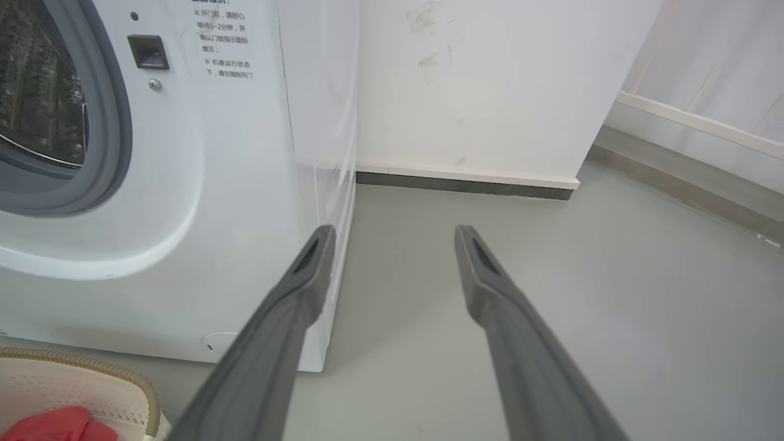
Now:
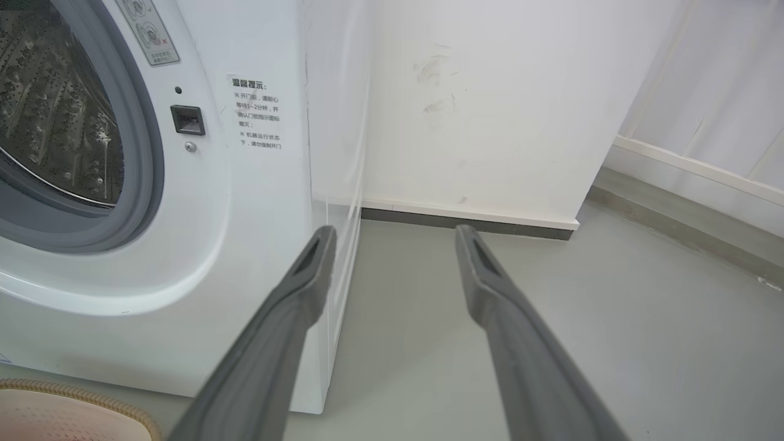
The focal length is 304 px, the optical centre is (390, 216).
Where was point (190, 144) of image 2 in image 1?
[154, 82]
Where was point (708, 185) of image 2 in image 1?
[712, 142]
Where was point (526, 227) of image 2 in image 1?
[525, 188]
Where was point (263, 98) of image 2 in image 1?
[227, 15]
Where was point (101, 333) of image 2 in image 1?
[89, 300]
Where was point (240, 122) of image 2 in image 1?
[204, 47]
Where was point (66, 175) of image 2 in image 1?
[42, 141]
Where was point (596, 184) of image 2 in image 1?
[597, 143]
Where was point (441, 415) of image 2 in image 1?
[440, 371]
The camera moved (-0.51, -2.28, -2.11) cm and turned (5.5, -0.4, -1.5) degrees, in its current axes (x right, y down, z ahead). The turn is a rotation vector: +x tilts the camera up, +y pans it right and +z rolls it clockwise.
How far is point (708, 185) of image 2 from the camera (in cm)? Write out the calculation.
Match in image 1: (712, 142)
Lens distortion: too large to triangulate
Depth ≈ 114.7 cm
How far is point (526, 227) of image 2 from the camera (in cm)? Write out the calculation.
Match in image 1: (525, 188)
Lens distortion: small
With the camera's turn undone = (525, 188) rotated by (-5.5, 0.4, 1.5) degrees = (527, 221)
Disparity in y = 221 − 227 = -6 px, too small to triangulate
Depth ≈ 96.3 cm
